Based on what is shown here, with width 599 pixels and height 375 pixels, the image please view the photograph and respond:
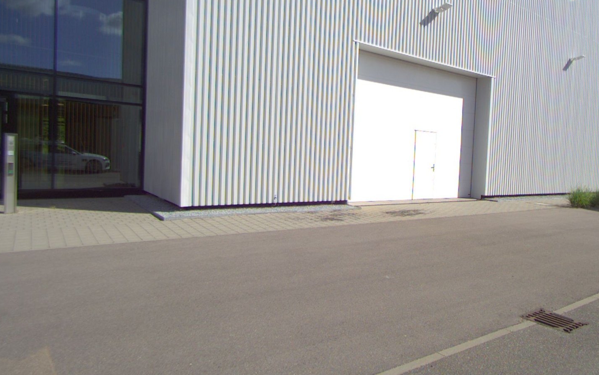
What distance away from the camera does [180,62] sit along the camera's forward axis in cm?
878

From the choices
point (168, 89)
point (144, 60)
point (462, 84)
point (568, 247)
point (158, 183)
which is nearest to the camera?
point (568, 247)

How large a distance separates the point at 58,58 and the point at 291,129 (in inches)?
248

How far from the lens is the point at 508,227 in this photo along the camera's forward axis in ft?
29.3

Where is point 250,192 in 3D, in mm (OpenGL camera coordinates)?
(-1155, -105, -9933)

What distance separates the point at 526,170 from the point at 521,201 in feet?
11.4

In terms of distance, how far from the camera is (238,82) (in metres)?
9.51

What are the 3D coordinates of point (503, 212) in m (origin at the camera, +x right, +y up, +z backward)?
(5.69, -0.69, -11.07)

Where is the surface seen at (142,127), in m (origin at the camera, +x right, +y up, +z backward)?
(-4.43, 1.64, -12.14)

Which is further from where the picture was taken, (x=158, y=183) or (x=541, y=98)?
(x=541, y=98)

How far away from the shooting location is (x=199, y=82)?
9073 millimetres

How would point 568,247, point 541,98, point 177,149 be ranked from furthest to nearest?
point 541,98
point 177,149
point 568,247

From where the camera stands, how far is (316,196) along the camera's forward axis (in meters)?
10.9

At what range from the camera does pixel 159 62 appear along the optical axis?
412 inches

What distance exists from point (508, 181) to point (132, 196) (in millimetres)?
13428

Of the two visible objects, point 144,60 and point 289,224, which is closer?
point 289,224

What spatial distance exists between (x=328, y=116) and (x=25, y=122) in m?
7.53

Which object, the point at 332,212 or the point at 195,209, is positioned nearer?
the point at 195,209

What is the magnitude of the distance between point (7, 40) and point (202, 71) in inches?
205

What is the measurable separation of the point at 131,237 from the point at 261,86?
15.3ft

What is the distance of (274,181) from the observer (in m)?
10.2

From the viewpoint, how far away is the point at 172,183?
939 centimetres

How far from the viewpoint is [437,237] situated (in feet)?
25.2
